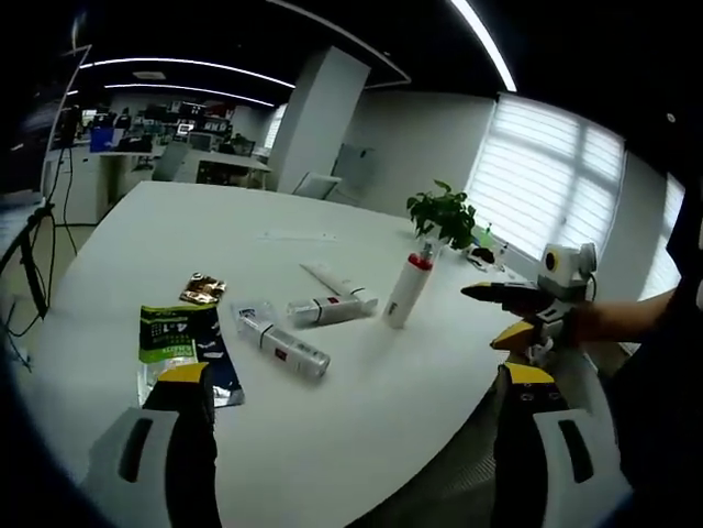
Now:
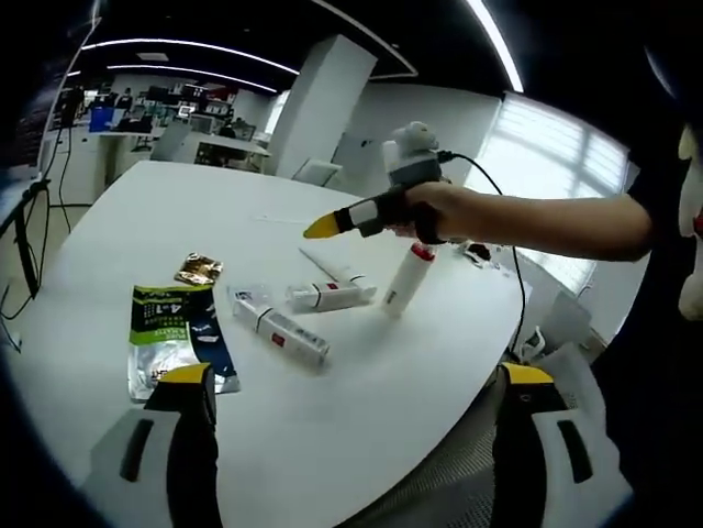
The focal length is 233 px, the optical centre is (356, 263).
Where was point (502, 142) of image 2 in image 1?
[499, 143]
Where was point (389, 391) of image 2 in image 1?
[390, 400]
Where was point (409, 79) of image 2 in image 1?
[403, 86]
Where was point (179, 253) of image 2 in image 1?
[183, 273]
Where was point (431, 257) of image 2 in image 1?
[429, 267]
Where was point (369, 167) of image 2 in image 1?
[369, 177]
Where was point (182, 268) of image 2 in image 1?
[187, 288]
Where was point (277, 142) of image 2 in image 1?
[277, 156]
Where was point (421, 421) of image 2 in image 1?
[422, 429]
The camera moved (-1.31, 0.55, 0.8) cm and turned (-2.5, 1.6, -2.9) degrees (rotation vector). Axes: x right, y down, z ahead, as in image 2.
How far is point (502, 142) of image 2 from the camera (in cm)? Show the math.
Match in image 1: (499, 143)
Lens distortion: too large to triangulate
Depth ≈ 206.2 cm
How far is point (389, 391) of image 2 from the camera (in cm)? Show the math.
Match in image 1: (390, 400)
Lens distortion: too large to triangulate
Depth ≈ 25.4 cm
